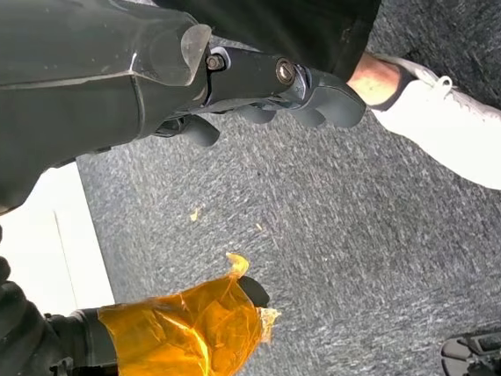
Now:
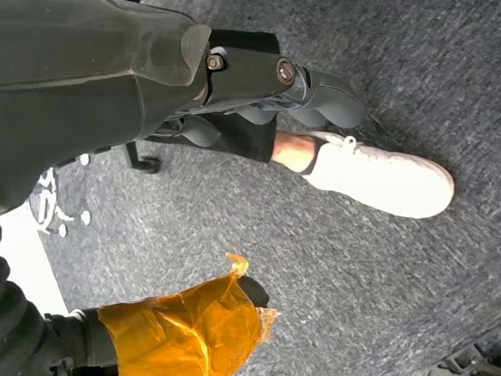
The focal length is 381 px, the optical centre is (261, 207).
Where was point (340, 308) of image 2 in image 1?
[368, 257]
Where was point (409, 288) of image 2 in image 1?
[451, 257]
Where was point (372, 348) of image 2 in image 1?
[391, 303]
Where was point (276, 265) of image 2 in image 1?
[309, 195]
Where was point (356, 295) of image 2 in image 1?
[389, 249]
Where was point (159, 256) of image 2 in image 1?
[184, 153]
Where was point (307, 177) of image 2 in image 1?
[376, 112]
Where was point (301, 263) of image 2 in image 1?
[337, 200]
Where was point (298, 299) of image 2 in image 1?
[325, 235]
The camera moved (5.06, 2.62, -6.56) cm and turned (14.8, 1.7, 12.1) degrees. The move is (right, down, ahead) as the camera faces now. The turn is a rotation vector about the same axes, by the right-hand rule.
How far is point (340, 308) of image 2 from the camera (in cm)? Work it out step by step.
Match in image 1: (368, 257)
Lens distortion: small
With the camera's turn undone = (368, 257) rotated by (-14.8, -1.7, -12.1) degrees = (381, 337)
Disparity in x = 381 - 340 = 41 px
Pixels from centre = 381 - 261 = 120 px
Depth = (focal length · move right - pixels from centre · move ahead) / disparity = (381 · 5.06 - 120 · (-6.56)) / 41 = (1927.86 - (-787.2)) / 41 = 2715.06 / 41 = 66.2 cm
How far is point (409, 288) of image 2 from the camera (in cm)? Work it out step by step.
Match in image 1: (451, 257)
Lens distortion: small
With the camera's turn undone = (451, 257) rotated by (-14.8, -1.7, -12.1) degrees = (464, 318)
Disparity in x = 464 - 409 = 55 px
Pixels from centre = 464 - 261 = 203 px
Depth = (focal length · move right - pixels from centre · move ahead) / disparity = (381 · 5.06 - 203 · (-6.56)) / 55 = (1927.86 - (-1331.68)) / 55 = 3259.54 / 55 = 59.3 cm
